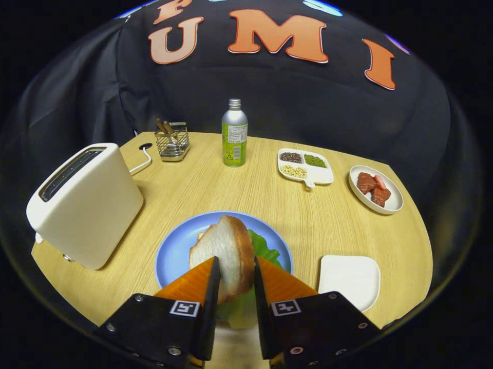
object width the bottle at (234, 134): 6 cm.
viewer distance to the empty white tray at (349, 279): 20 cm.
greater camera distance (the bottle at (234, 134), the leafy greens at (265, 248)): The bottle.
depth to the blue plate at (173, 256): 23 cm.
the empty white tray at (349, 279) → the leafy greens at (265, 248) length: 17 cm.
